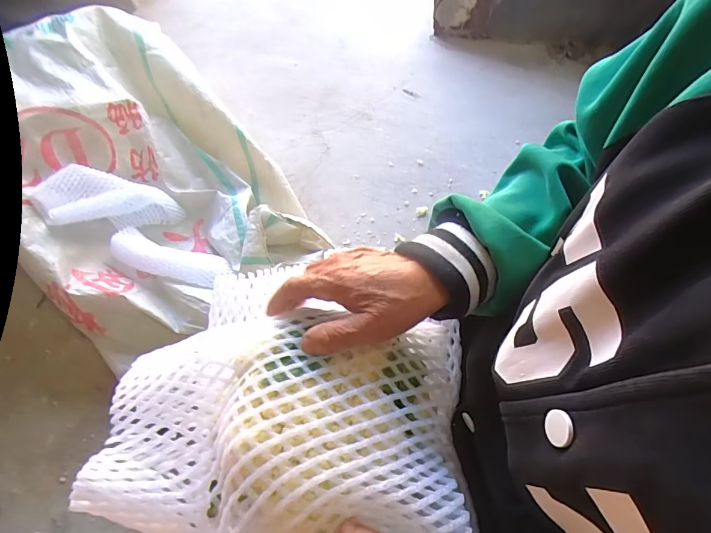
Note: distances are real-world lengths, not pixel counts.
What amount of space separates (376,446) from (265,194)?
871 mm

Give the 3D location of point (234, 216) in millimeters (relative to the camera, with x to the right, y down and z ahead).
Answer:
(-270, -112, 907)

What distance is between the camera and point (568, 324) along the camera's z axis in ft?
0.662

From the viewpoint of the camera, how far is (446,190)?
1.114 m

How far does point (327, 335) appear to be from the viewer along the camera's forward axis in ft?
0.936

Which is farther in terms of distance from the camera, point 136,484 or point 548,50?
point 548,50

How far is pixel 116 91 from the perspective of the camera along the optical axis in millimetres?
920

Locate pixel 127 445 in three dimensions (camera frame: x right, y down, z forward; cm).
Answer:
(-16.8, 13.2, 29.9)

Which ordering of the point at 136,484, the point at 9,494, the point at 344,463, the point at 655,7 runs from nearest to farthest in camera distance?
1. the point at 344,463
2. the point at 136,484
3. the point at 9,494
4. the point at 655,7

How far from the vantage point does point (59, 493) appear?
0.767m

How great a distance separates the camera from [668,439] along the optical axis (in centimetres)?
14.2

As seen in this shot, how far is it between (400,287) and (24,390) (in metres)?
0.978

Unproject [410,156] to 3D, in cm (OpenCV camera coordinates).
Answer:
(15.5, -31.1, 114.2)

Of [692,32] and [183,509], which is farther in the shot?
[183,509]

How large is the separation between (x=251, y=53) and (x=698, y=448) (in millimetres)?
1596

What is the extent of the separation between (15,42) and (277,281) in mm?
939

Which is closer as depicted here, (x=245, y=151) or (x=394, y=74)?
(x=245, y=151)

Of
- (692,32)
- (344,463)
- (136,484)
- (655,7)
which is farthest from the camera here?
(655,7)

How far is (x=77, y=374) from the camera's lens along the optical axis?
874 millimetres

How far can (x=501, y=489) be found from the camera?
289 millimetres

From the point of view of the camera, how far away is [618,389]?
163mm

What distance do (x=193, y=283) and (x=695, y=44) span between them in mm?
852

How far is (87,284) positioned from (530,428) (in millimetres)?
845
